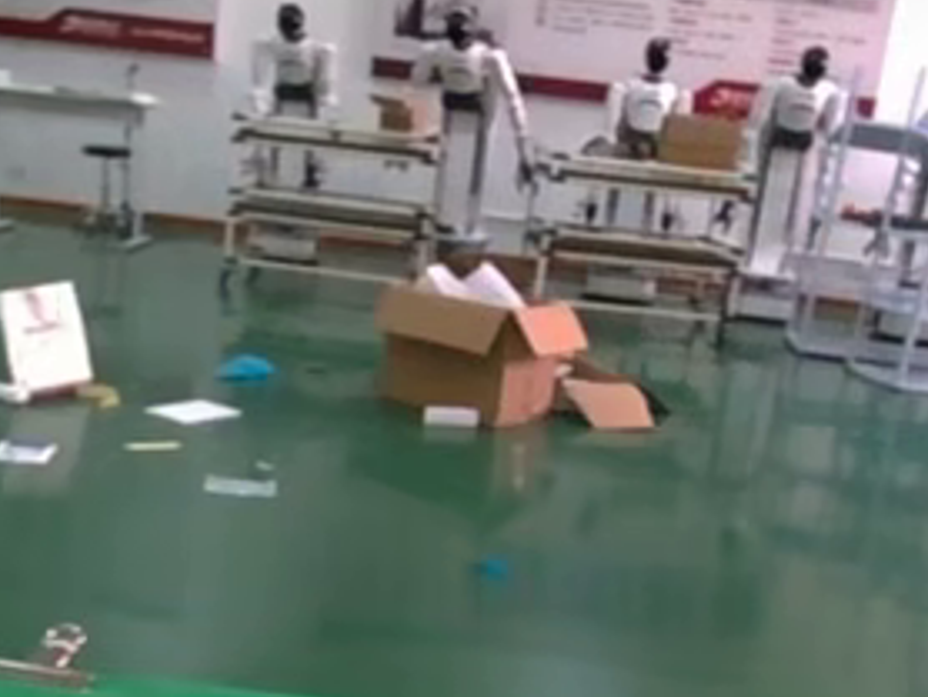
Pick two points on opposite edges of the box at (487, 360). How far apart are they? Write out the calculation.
Real span ≈ 59.1 cm
Edge pixels: (383, 347), (559, 369)
Span in the image = √((559 - 383)² + (369 - 347)²) = 177 px
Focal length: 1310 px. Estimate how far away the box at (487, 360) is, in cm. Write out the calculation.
Depth = focal length · real span / span in the image = 1310 · 59.1 / 177 = 437.4 cm
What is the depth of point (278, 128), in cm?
592.4
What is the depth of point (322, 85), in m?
5.928
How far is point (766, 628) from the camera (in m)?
3.047
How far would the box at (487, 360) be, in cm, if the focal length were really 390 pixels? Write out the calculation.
Depth = focal length · real span / span in the image = 390 · 59.1 / 177 = 130.2 cm
